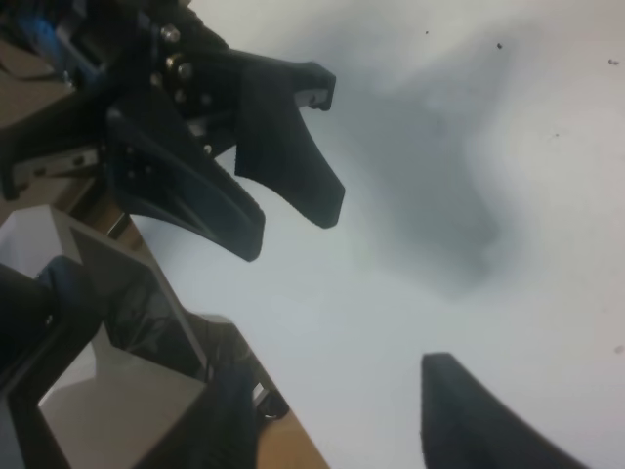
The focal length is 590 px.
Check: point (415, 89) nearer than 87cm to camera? yes
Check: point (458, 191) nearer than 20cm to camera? no
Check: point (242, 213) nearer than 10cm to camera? no
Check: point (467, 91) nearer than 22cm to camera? no
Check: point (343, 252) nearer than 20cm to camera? no
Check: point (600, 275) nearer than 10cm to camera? no
